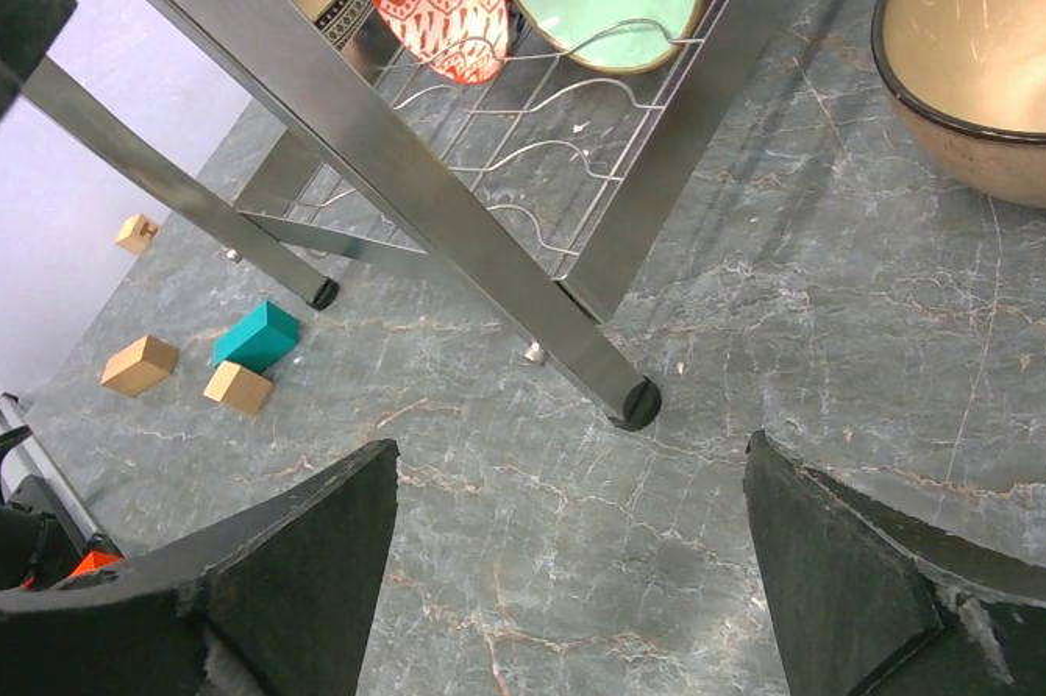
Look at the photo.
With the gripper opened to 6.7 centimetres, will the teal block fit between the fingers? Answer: yes
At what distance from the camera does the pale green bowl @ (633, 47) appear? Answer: around 32 centimetres
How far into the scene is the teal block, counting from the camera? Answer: around 43 centimetres
